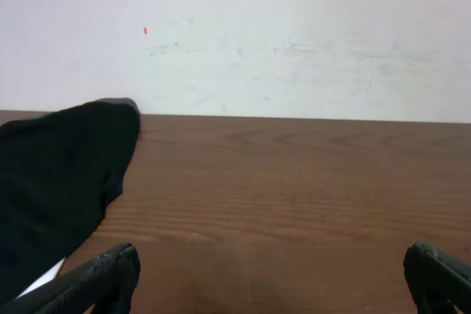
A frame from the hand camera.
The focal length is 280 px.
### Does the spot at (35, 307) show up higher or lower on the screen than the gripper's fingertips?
Lower.

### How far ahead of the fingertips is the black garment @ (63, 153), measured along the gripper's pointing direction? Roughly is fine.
Approx. 12 inches.

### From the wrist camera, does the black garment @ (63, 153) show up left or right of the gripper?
Left.

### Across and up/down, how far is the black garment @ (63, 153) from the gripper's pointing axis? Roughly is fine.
Left: 12 inches, down: 4 inches.

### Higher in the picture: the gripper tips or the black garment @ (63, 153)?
The black garment @ (63, 153).

